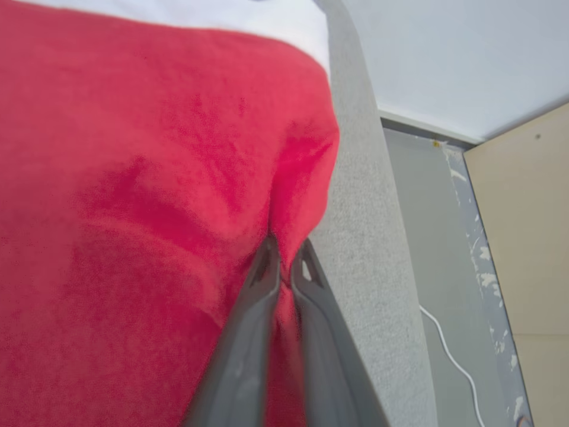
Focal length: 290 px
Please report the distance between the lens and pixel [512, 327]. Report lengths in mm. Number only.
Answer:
726
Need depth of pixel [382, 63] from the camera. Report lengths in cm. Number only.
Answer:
56.3
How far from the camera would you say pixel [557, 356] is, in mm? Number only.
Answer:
619
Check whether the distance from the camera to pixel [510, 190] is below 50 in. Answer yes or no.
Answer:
yes
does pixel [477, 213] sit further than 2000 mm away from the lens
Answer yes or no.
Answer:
no
